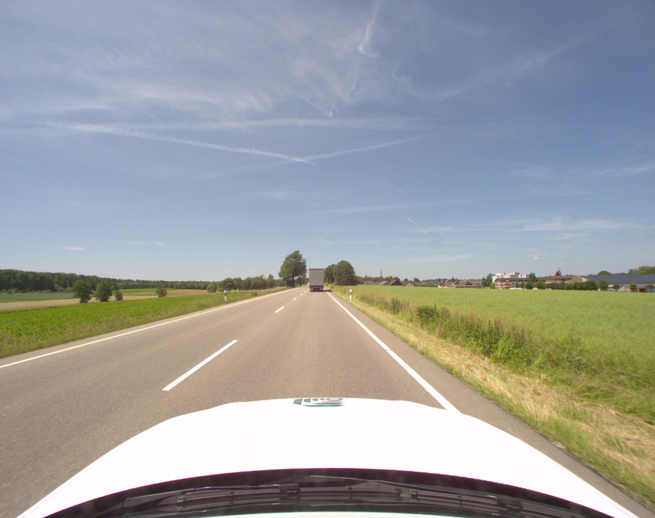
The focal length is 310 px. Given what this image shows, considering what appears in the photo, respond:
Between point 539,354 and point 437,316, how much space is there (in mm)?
4254

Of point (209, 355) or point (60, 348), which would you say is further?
point (60, 348)

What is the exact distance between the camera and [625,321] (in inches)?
458

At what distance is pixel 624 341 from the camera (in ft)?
24.0

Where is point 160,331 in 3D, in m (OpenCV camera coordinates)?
(-5.57, 2.39, 9.84)

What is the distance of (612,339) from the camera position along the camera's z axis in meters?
7.83

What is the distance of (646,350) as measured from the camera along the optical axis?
6.09 metres

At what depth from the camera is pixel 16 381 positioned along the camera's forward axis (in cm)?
468

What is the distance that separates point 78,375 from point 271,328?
228 inches

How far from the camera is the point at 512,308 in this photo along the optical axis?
15.7m

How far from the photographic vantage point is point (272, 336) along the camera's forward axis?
867cm

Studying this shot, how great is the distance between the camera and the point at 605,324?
1057 centimetres

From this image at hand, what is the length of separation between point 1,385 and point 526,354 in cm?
1027

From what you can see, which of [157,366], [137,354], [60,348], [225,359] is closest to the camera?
[157,366]

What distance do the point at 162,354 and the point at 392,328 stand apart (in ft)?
21.4

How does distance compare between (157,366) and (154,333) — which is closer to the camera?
(157,366)

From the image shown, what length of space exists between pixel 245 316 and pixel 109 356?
26.5 feet

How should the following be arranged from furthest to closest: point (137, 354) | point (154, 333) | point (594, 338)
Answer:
point (154, 333) > point (594, 338) > point (137, 354)

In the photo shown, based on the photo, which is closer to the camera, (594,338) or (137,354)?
(137,354)

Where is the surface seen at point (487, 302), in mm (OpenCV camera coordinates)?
(9628, 2670, 18909)

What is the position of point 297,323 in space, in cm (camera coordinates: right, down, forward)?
(-116, 244, 1143)

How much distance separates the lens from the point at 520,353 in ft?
23.0

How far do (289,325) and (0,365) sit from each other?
7.43 metres
